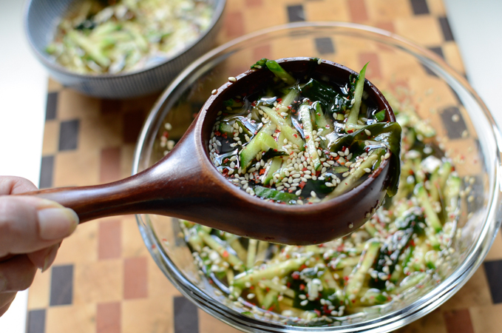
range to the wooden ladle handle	231 millimetres
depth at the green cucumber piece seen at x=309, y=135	243 millimetres
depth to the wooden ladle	229 millimetres
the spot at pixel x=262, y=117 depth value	251 millimetres
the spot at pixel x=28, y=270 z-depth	243 millimetres
